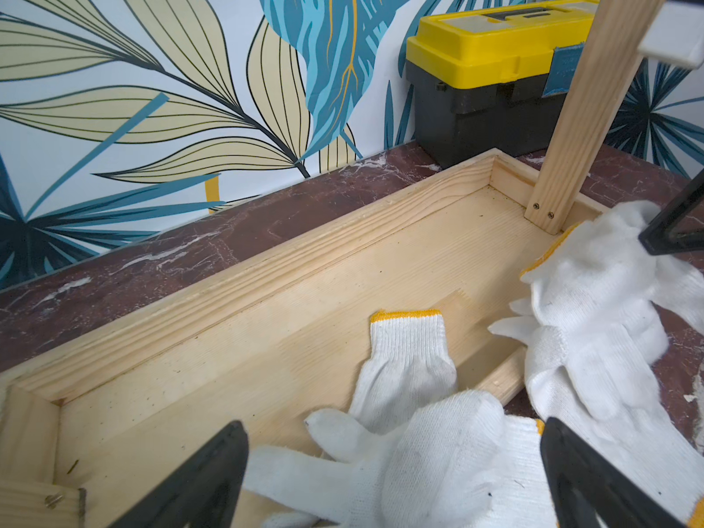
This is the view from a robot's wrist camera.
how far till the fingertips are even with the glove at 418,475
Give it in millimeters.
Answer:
34 millimetres
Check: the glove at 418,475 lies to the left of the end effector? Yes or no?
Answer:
no
